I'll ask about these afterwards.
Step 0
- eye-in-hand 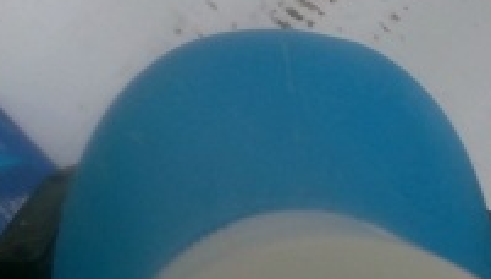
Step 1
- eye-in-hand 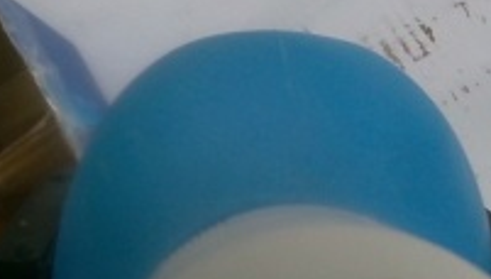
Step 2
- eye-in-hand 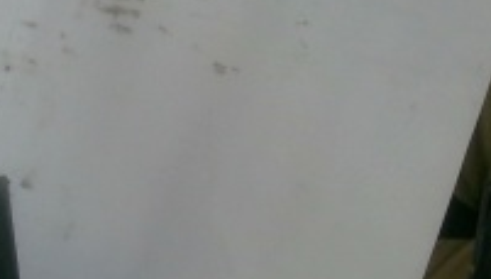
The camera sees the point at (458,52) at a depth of 35.0 cm.
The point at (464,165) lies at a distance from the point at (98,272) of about 33.3 cm.
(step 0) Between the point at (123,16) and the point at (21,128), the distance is 12.0 cm.
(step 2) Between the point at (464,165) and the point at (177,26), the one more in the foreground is the point at (177,26).
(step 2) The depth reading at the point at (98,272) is 32.9 cm.
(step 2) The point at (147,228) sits 33.2 cm from the camera.
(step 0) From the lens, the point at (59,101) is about 40.4 cm away.
